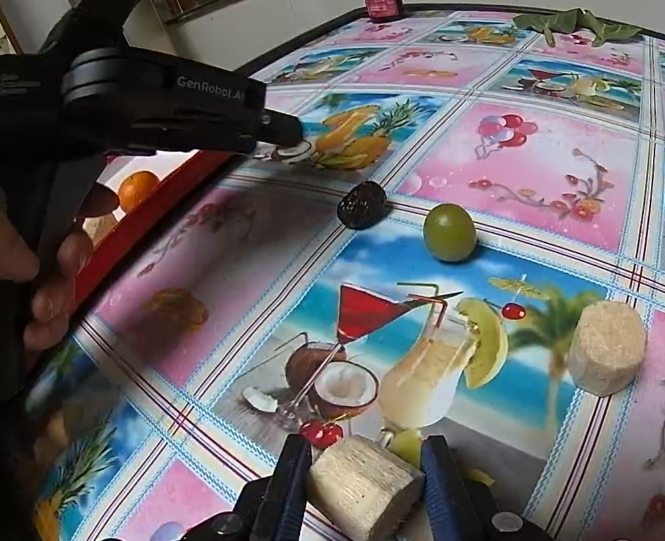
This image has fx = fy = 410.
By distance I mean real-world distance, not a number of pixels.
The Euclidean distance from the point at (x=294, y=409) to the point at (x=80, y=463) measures 4.7 inches.
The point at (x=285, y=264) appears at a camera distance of 8.2 inches.
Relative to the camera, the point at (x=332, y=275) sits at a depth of 7.6 inches.
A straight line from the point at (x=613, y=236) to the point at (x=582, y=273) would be 1.3 inches long.
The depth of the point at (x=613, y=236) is 6.4 inches.
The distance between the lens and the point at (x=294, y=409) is 5.9 inches.
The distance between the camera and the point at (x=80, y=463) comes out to 6.2 inches.
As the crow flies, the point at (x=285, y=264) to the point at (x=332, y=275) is 1.2 inches.
